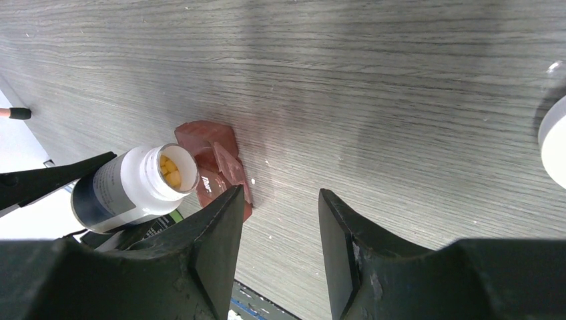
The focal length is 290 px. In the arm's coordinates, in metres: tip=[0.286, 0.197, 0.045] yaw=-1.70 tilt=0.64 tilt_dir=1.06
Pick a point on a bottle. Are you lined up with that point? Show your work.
Bottle: at (138, 187)
Where the gripper would land, going straight down: (311, 161)
Offset right in the image ≈ -0.083 m
Offset up in the image ≈ -0.016 m
Image right, in the arm's axes = (cos(yaw), sin(yaw)) = (cos(-1.70), sin(-1.70)) = (-0.129, -0.992)
Image up, in the arm's axes = (-sin(yaw), cos(yaw)) = (0.992, -0.129)
Move = offset right × image right + offset up × image up = -0.083 × (-0.129, -0.992) + (-0.016) × (0.992, -0.129) = (-0.005, 0.084) m
Target = tip + move = (0.286, 0.197) + (-0.005, 0.084) = (0.281, 0.281) m
Length of the move = √((-0.005)² + 0.084²) = 0.084 m
Lined up (within 0.02 m)? 0.084 ≥ 0.02, so no
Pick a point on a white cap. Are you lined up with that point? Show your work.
White cap: at (552, 125)
Where the gripper would land, going straight down: (311, 161)
Offset right in the image ≈ 0.088 m
Offset up in the image ≈ 0.060 m
Image right, in the arm's axes = (cos(yaw), sin(yaw)) = (cos(-1.70), sin(-1.70)) = (-0.129, -0.992)
Image up, in the arm's axes = (-sin(yaw), cos(yaw)) = (0.992, -0.129)
Move = offset right × image right + offset up × image up = 0.088 × (-0.129, -0.992) + 0.060 × (0.992, -0.129) = (0.048, -0.095) m
Target = tip + move = (0.286, 0.197) + (0.048, -0.095) = (0.334, 0.102) m
Length of the move = √(0.048² + (-0.095)²) = 0.106 m
Lined up (within 0.02 m)? 0.106 ≥ 0.02, so no
